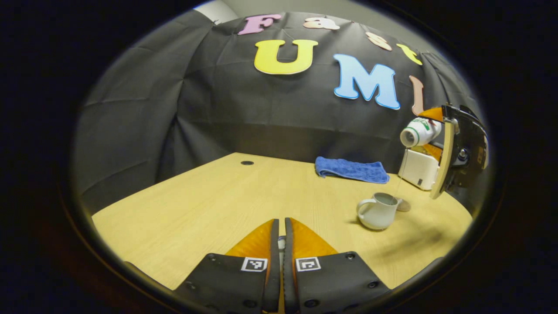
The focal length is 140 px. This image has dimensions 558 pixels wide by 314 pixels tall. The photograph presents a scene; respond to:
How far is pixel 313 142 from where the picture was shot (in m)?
0.671

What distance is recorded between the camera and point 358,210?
238 millimetres

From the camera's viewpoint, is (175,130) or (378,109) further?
(175,130)

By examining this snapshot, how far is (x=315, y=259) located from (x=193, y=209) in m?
0.286

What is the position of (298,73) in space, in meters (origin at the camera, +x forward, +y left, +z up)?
(0.578, -0.096, 0.511)

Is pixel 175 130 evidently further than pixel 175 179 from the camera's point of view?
Yes

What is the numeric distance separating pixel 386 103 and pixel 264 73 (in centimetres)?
67.7

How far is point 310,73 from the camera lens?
0.572 meters

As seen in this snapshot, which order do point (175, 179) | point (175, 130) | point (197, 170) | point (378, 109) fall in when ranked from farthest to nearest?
1. point (175, 130)
2. point (378, 109)
3. point (197, 170)
4. point (175, 179)

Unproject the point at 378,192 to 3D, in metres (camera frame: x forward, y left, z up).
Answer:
(0.252, -0.223, -0.081)

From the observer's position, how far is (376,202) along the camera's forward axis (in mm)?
220

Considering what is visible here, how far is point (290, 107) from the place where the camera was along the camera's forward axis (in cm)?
63.6

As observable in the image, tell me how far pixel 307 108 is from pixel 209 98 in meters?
0.534

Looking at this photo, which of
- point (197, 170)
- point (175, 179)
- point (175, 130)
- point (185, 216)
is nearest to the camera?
point (185, 216)

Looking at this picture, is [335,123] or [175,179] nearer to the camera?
[175,179]

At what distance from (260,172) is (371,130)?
591 millimetres

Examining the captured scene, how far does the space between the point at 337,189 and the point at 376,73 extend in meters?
0.753

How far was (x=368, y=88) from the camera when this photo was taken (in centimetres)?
53.3

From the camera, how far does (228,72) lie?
581mm

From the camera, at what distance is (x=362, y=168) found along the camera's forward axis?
57.4cm

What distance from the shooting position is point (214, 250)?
0.157 meters

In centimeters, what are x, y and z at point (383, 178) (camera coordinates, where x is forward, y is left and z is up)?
(50.1, -46.9, -8.8)

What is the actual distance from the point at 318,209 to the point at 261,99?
61.5 centimetres
